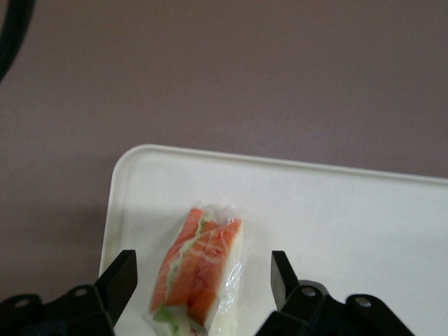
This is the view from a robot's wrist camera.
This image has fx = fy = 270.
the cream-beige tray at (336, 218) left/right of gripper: right
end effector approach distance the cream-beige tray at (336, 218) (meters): 0.103
